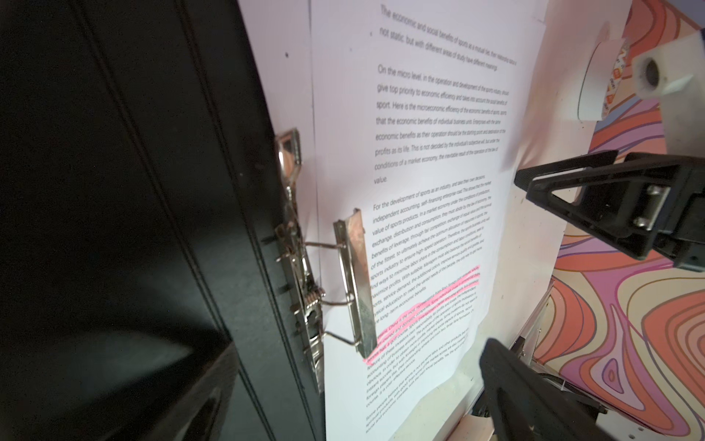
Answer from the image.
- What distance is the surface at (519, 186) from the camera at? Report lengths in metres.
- Estimated at 0.251m.
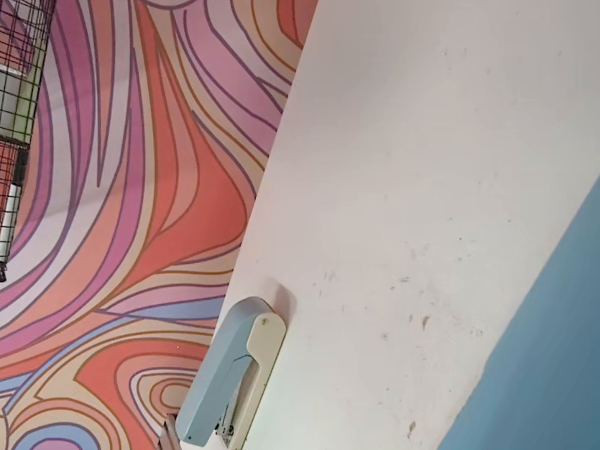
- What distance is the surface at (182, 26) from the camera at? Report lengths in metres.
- Estimated at 0.583m.
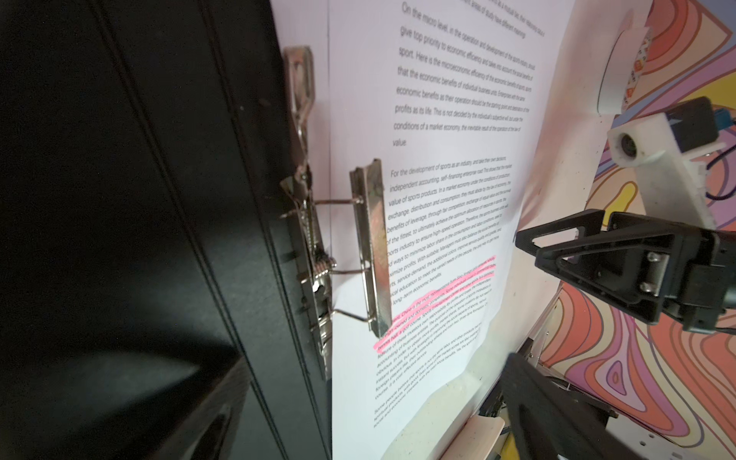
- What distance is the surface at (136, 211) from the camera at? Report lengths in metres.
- Estimated at 0.065m.
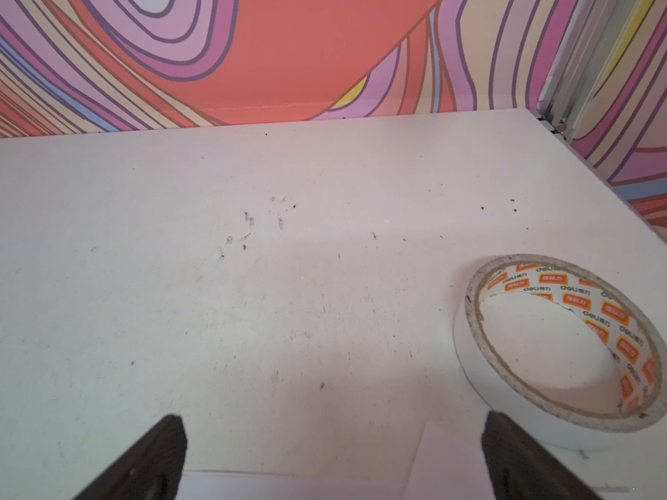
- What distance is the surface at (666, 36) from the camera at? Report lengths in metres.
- Estimated at 0.280m.
